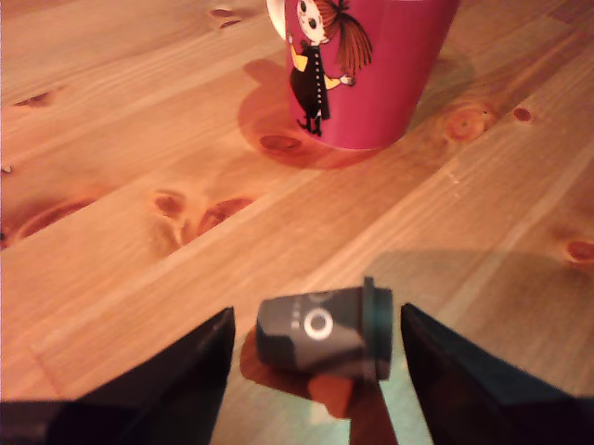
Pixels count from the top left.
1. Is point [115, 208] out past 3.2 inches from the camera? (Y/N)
Y.
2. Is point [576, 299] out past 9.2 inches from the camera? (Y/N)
N.
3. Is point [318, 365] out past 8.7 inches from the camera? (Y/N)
N.
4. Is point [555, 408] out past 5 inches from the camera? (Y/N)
N.
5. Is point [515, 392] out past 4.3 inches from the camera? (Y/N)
N.
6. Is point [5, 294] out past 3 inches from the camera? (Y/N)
Y.
